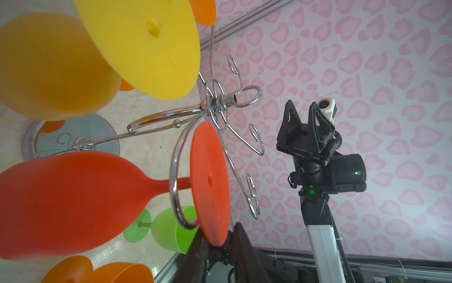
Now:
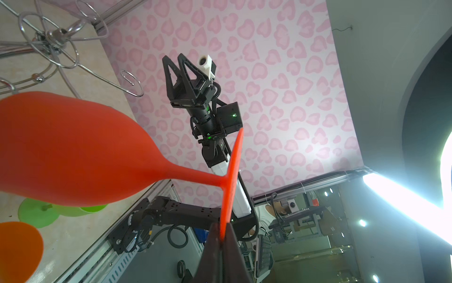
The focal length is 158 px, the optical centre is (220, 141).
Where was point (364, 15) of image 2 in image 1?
out of view
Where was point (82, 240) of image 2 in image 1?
[159, 261]
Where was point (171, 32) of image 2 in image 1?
[259, 60]
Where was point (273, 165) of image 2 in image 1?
[358, 224]
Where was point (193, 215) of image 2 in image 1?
[265, 268]
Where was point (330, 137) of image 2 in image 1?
out of view
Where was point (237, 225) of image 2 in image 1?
out of view
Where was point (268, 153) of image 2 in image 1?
[352, 207]
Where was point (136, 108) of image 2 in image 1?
hidden
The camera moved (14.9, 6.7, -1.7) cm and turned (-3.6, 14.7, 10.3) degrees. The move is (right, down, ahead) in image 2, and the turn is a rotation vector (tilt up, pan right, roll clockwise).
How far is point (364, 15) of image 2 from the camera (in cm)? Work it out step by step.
Match in image 1: out of view, so can't triangulate
Depth ~ 168.3 cm
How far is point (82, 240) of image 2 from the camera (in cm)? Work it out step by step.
Match in image 1: (159, 261)
Lens distortion: small, but non-square pixels can throw off triangulation
Depth ~ 42.3 cm
